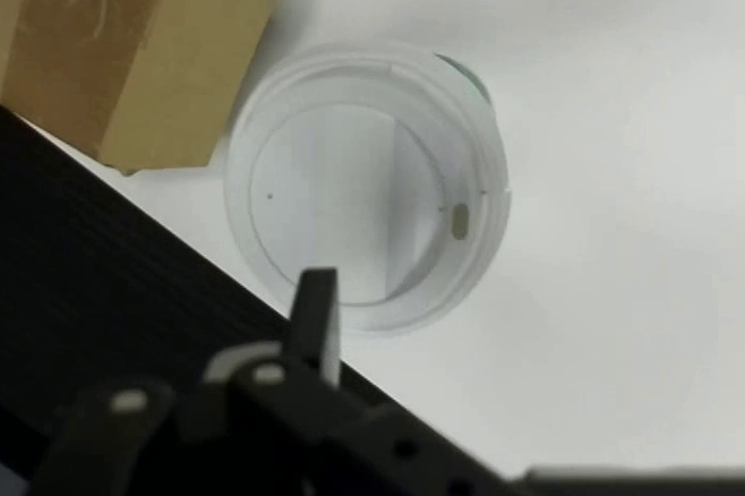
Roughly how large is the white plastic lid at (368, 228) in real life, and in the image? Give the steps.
True span ≈ 8.8 cm
Edge pixels: (368, 45), (368, 331)
Span in the image = 331 − 45 = 286 px
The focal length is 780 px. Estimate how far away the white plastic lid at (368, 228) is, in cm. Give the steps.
Distance = focal length × true span ÷ span in the image = 780 × 8.8 ÷ 286 = 24.0 cm
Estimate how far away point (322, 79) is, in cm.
22.6
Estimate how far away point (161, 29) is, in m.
0.293
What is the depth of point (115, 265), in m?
1.342
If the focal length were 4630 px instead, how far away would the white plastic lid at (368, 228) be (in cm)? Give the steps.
Distance = focal length × true span ÷ span in the image = 4630 × 8.8 ÷ 286 = 142.5 cm
